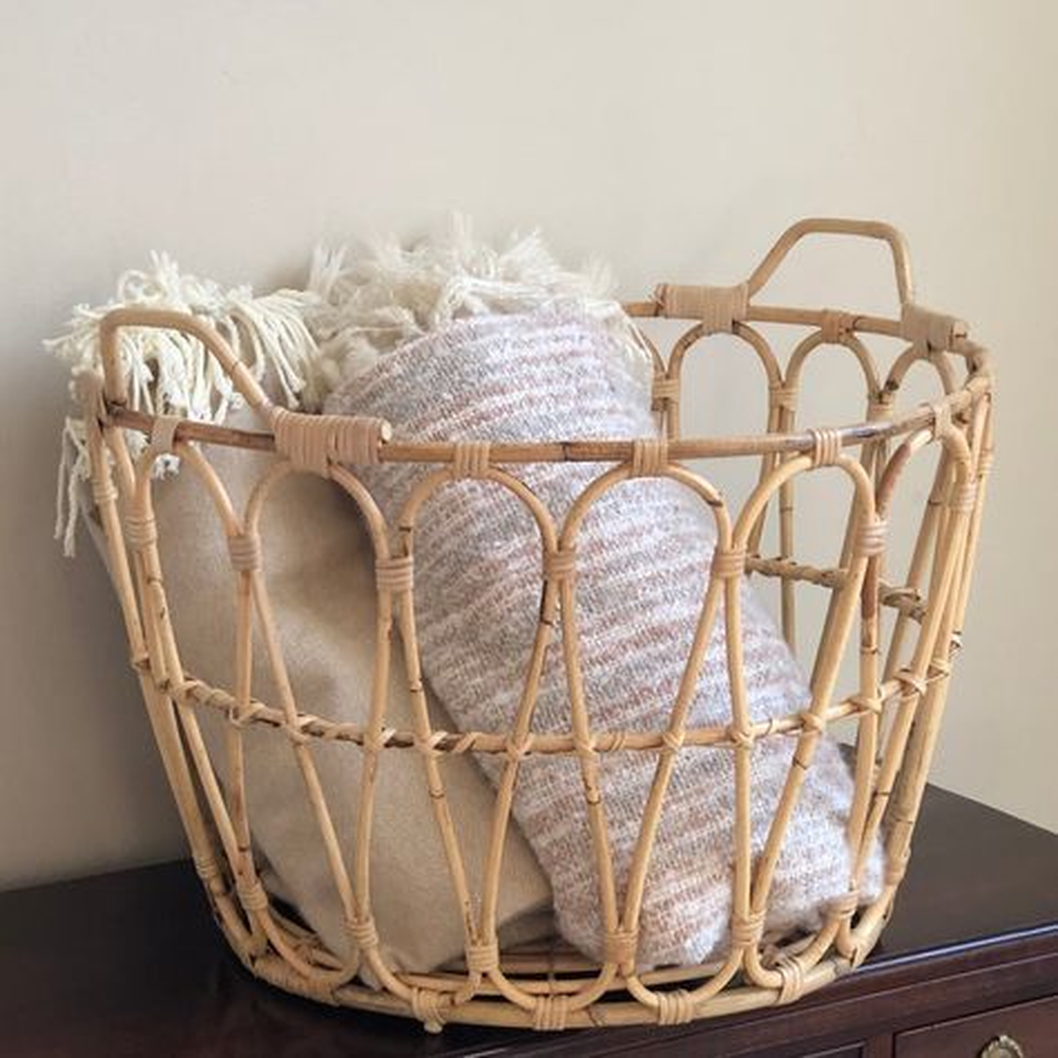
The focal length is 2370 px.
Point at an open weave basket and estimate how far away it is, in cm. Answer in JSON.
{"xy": [853, 603], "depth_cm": 123.5}
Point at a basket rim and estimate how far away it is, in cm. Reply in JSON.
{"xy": [563, 449], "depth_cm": 115.1}
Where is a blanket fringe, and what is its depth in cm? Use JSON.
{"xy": [445, 295], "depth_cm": 139.3}
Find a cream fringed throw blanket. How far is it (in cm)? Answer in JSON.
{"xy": [612, 619], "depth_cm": 128.3}
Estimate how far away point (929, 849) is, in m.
1.56
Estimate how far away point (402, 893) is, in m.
1.30
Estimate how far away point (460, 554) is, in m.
1.30
